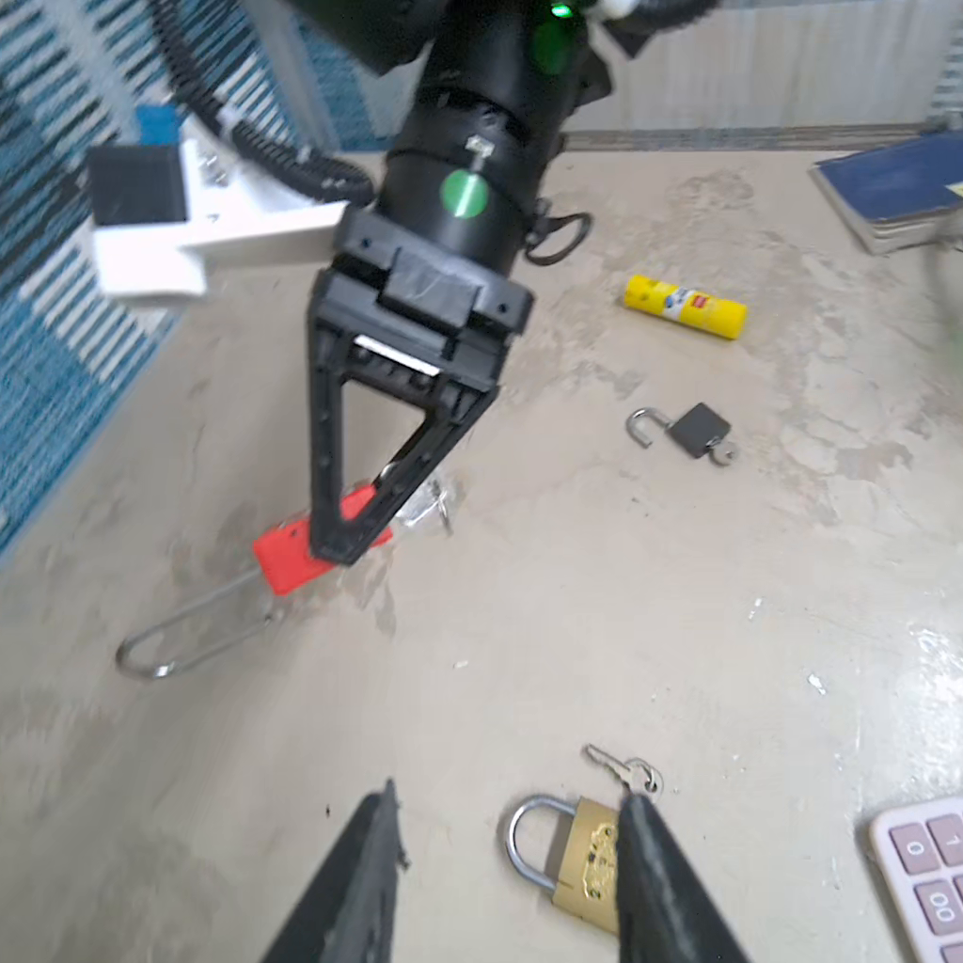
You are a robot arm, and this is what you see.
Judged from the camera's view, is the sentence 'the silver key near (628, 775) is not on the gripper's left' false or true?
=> True
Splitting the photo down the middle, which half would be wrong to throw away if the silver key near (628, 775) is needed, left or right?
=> Right
